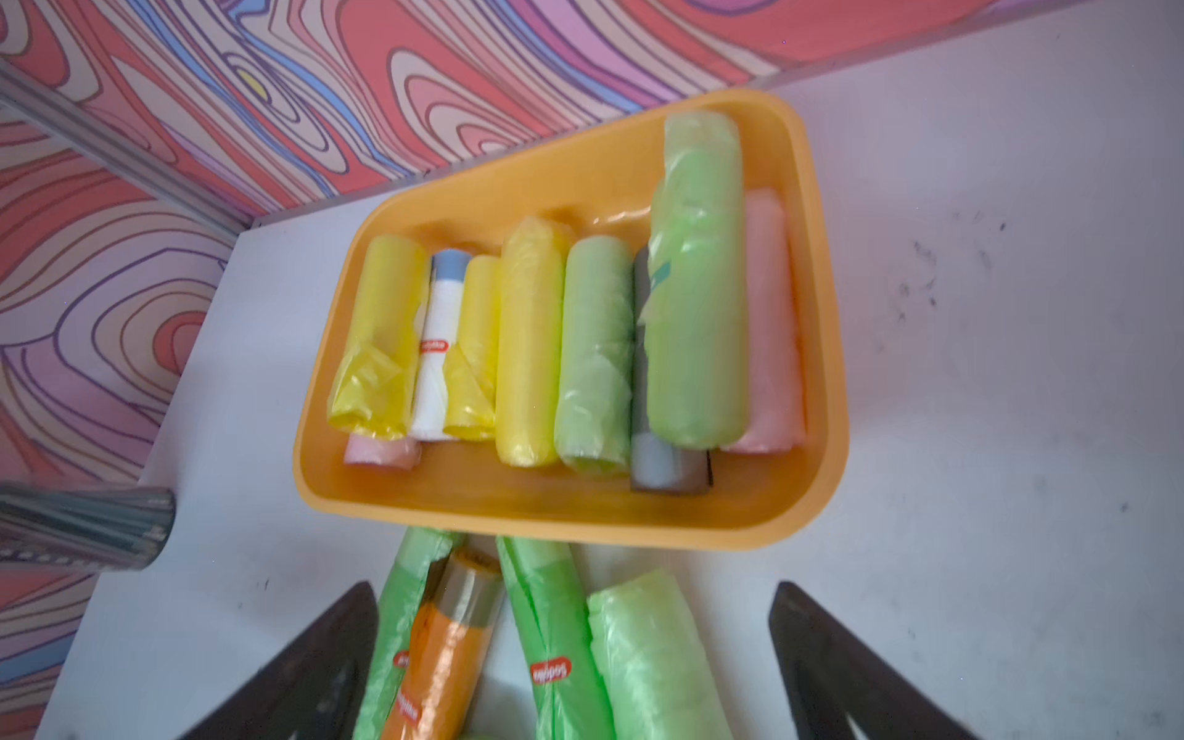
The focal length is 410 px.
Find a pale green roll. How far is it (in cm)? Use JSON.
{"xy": [598, 291], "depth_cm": 27.1}
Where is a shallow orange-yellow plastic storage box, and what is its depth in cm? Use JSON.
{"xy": [586, 180], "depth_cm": 32.0}
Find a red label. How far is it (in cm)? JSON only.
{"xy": [549, 671], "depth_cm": 22.0}
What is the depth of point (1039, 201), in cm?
23.4
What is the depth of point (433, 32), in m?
0.373
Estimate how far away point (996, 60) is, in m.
0.268
